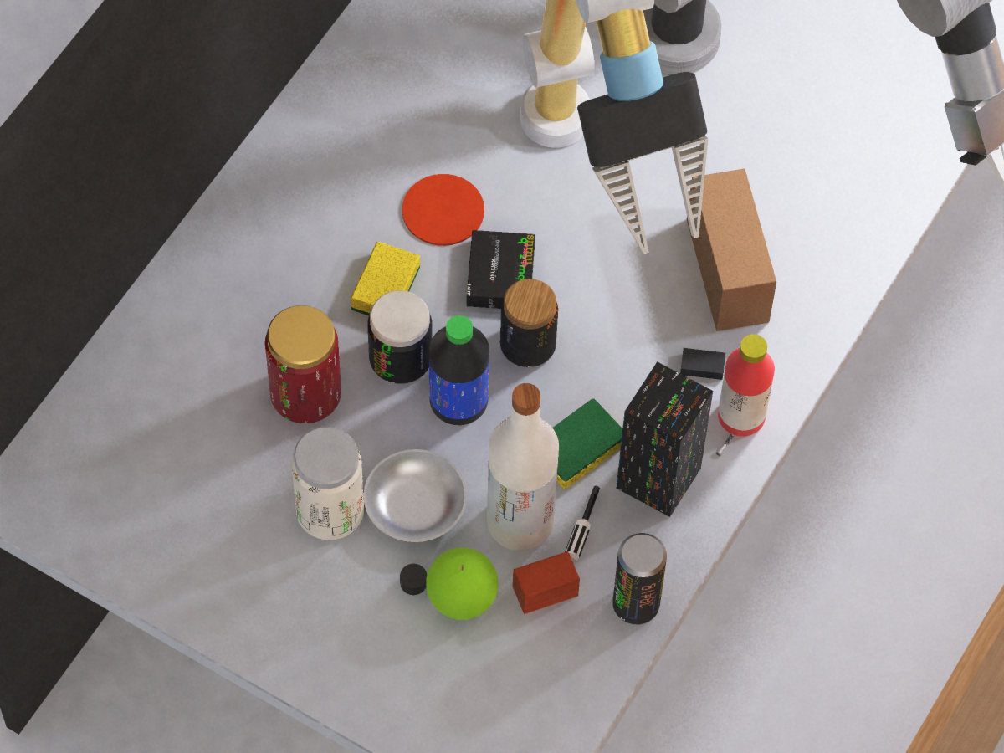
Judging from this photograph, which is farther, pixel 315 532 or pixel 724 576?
pixel 724 576

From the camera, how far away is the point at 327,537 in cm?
354.2

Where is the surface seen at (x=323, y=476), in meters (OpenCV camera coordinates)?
(-0.195, 0.109, 3.434)

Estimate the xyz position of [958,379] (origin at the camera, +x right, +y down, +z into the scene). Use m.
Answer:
(0.640, 0.004, 4.402)

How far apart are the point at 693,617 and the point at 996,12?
2.987ft

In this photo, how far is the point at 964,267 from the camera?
14.731 feet

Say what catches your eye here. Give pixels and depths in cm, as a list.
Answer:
- block (703, 363): 365.4 cm
- box (663, 438): 342.6 cm

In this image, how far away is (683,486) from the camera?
3.560 meters

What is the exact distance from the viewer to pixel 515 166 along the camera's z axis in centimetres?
379.7

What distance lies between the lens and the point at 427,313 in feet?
11.750

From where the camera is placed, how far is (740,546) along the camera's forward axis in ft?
14.019

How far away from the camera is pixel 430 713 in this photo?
3.456 m

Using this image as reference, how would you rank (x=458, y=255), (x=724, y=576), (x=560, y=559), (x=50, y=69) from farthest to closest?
(x=724, y=576) → (x=458, y=255) → (x=560, y=559) → (x=50, y=69)

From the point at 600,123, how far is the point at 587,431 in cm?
47.4

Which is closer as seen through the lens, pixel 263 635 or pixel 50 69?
pixel 50 69

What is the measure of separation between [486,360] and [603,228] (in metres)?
0.308

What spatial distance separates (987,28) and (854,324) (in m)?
0.514

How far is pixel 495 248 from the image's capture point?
12.175 ft
